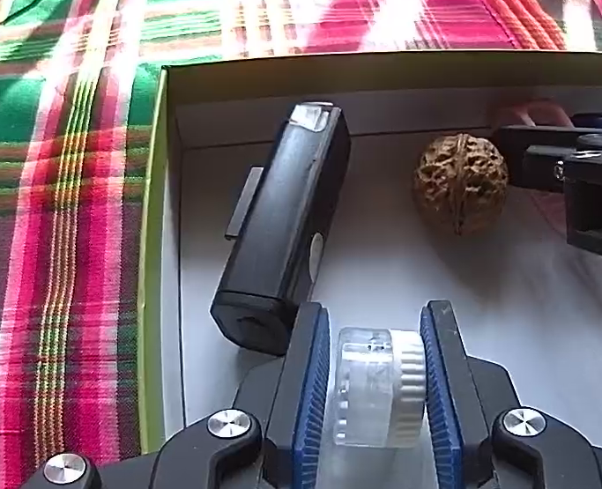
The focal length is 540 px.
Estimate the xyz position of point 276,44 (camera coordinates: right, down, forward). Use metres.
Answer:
(-0.011, -0.079, 0.207)

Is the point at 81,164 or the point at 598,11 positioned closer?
the point at 81,164

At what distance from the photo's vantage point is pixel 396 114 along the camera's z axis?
171 millimetres

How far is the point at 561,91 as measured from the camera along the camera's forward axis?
0.170 meters

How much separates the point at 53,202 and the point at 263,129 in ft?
0.243

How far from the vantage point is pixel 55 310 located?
14.5 centimetres

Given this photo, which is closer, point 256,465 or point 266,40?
point 256,465

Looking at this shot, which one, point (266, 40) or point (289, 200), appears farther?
point (266, 40)

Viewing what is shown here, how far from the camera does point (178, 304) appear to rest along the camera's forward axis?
142mm

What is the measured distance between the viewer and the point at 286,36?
21.0 centimetres

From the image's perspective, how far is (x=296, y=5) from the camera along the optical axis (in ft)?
0.731

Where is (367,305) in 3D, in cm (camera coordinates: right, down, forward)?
(1.8, 1.7, 14.6)

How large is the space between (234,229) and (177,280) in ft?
0.083

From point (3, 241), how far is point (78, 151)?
0.135 ft

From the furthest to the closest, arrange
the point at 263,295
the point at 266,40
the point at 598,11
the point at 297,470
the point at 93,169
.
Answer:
1. the point at 598,11
2. the point at 266,40
3. the point at 93,169
4. the point at 263,295
5. the point at 297,470

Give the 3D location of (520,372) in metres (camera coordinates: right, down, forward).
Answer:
(0.057, 0.036, 0.134)

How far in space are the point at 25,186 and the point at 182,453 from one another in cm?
12.9

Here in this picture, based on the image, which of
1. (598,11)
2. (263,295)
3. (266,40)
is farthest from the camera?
(598,11)

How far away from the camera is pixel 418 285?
0.149 metres

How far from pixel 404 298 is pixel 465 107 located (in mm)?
71

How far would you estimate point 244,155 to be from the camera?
0.173 meters

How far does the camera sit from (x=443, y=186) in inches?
5.68

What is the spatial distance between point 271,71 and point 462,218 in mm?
69
